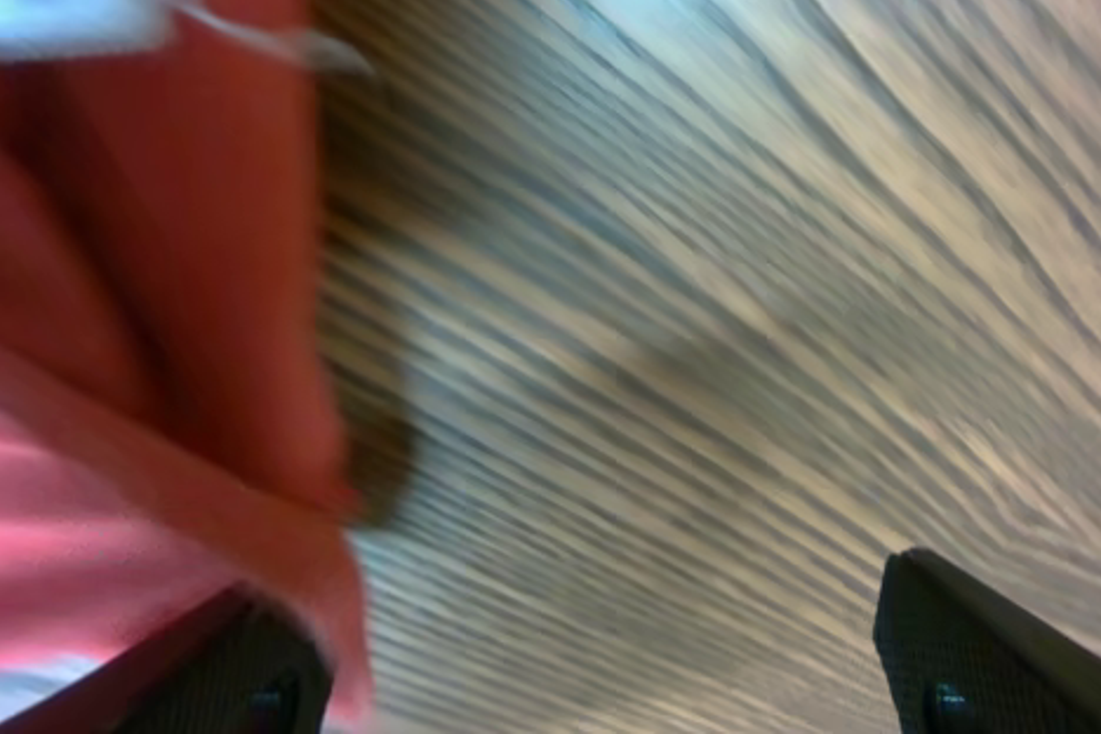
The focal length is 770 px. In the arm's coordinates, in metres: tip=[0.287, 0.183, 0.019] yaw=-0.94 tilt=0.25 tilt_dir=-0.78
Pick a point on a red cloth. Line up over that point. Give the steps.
Red cloth: at (107, 443)
Spot straight below the gripper: (567, 464)
Error right in the picture ~ -0.060 m
Error up in the picture ~ 0.015 m
Picture right, in the arm's axes = (cos(yaw), sin(yaw)) = (cos(-0.94), sin(-0.94)) = (0.590, -0.808)
Picture up, in the arm's axes = (-sin(yaw), cos(yaw)) = (0.808, 0.590)
Move = error right * picture right + error up * picture up = -0.060 * (0.590, -0.808) + 0.015 * (0.808, 0.590) = (-0.023, 0.057) m
Goal = tip + move = (0.287, 0.183) + (-0.023, 0.057) = (0.264, 0.240) m
Distance to move = sqrt((-0.023)**2 + 0.057**2) = 0.061 m
Lined up already (within 0.02 m)? 0.061 >= 0.02, so no
